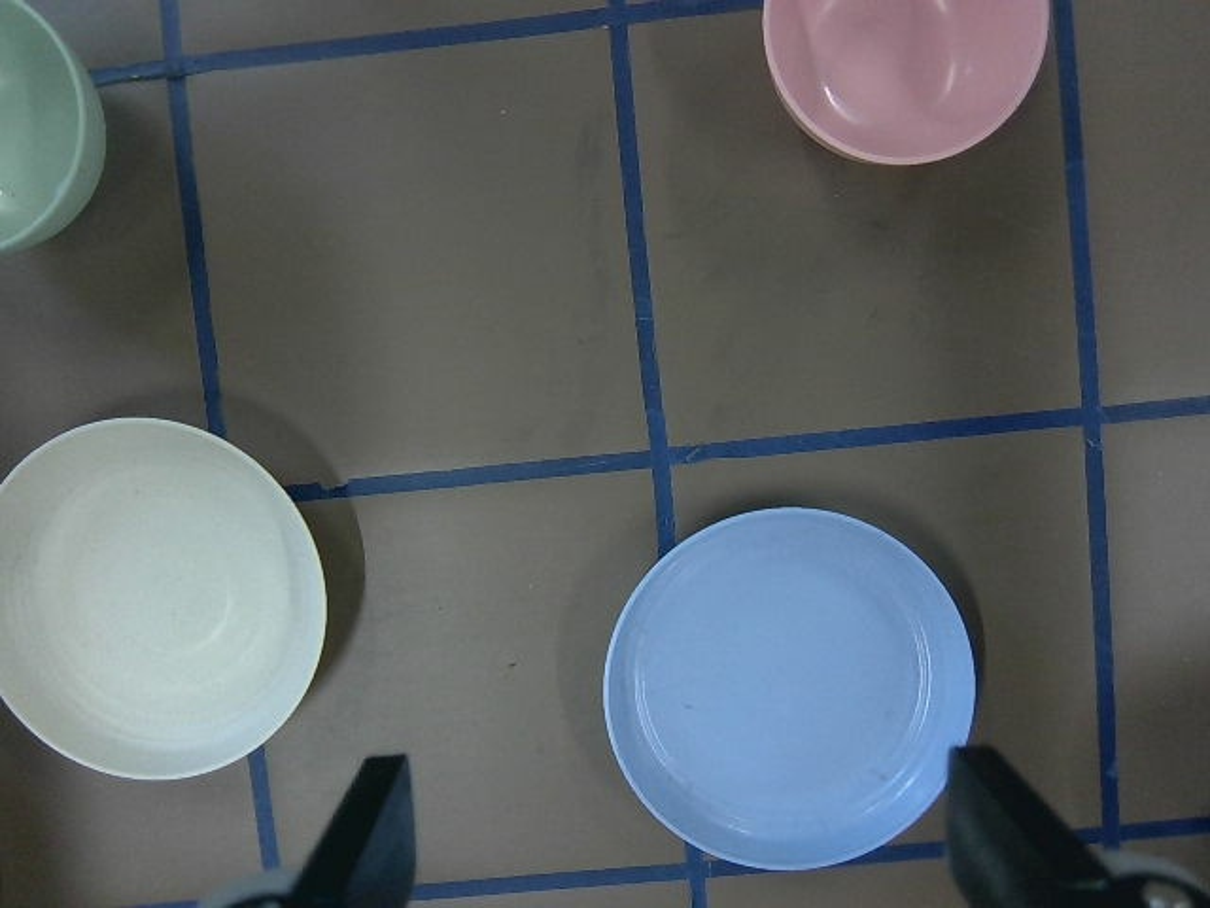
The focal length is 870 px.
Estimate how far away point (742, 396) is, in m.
0.48
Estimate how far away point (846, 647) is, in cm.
49.0
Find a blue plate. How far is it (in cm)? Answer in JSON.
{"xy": [787, 685], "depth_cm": 49.2}
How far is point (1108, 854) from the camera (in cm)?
49.9
